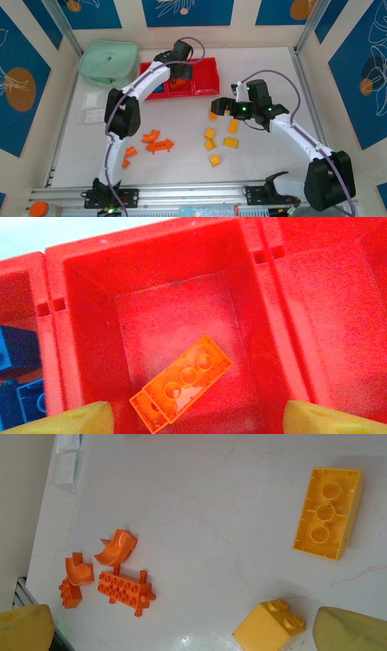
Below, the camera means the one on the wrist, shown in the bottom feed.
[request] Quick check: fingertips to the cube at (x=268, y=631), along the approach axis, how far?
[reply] Approx. 7.0 centimeters
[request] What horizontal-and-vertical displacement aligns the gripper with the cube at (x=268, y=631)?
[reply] Right: 6.4 centimeters, down: 8.6 centimeters
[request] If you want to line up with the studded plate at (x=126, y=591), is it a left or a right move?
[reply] Left
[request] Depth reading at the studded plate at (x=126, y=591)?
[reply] Approx. 34.4 centimeters
